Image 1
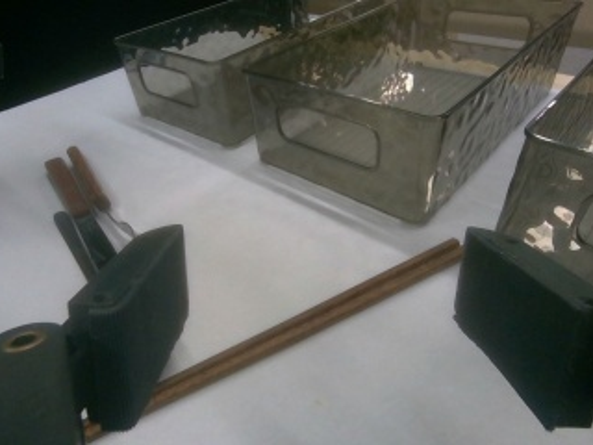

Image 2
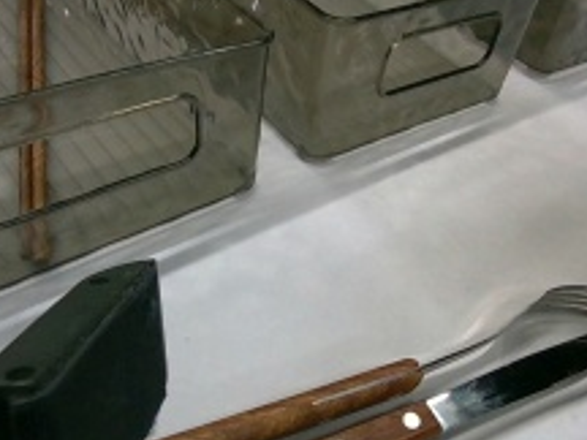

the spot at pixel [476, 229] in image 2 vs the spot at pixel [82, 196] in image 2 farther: spot at pixel [476, 229] in image 2
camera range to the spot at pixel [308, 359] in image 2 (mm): 215
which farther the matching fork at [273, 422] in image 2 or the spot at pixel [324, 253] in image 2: spot at pixel [324, 253] in image 2
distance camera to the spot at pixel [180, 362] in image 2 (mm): 209
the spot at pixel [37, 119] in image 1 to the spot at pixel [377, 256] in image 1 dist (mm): 408
